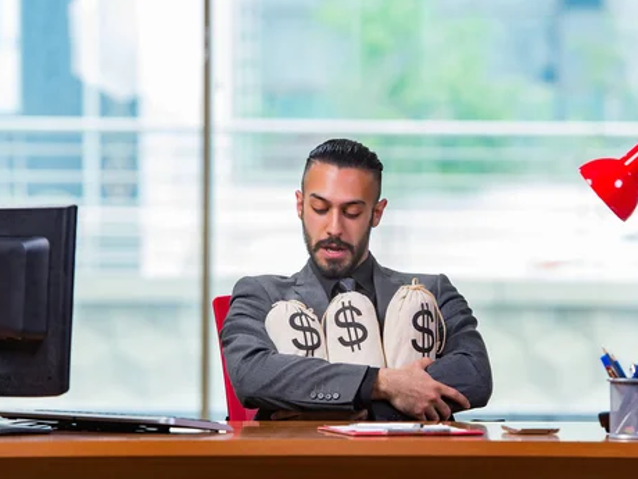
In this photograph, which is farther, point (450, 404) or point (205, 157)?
point (205, 157)

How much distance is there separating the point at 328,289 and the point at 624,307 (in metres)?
3.38

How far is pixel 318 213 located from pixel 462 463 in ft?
5.03

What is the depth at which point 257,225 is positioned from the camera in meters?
8.05

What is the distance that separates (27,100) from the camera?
8.00 meters

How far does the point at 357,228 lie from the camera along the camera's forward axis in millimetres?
5040

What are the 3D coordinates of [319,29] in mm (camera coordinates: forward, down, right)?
(8111, -808, 3)

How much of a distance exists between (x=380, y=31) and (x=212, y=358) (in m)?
1.42

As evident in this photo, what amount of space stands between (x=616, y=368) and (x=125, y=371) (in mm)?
4603

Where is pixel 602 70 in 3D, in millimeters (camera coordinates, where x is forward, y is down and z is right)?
(8113, -653, 1094)

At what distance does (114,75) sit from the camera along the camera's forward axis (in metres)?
8.02

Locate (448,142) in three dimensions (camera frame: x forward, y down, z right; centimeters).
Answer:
(809, -37, 50)

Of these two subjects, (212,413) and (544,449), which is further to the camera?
(212,413)

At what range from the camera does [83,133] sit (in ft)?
26.2

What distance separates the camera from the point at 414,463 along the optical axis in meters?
3.57

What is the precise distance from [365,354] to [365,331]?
0.06 metres

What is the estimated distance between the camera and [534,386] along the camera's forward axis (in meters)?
8.17

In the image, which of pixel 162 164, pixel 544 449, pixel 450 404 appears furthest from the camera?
pixel 162 164

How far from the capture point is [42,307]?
3772 mm

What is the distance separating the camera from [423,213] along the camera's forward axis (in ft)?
26.5

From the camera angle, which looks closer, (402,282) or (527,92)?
(402,282)

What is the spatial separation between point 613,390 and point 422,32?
4627 mm

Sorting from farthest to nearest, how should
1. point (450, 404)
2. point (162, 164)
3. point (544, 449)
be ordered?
point (162, 164), point (450, 404), point (544, 449)
